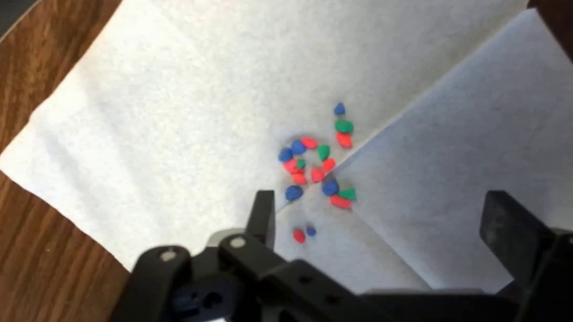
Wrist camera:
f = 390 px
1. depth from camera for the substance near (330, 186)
Approximately 198 millimetres.
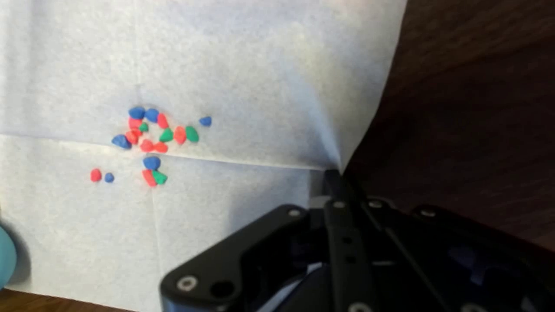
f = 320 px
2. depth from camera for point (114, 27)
Approximately 153 millimetres.
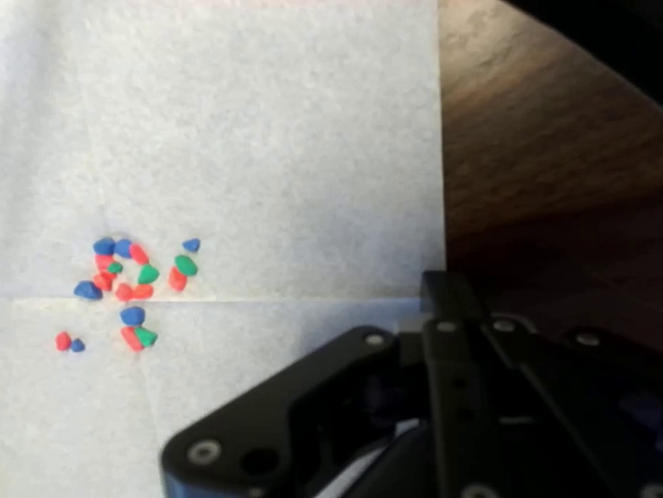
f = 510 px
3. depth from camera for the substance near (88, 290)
Approximately 201 millimetres.
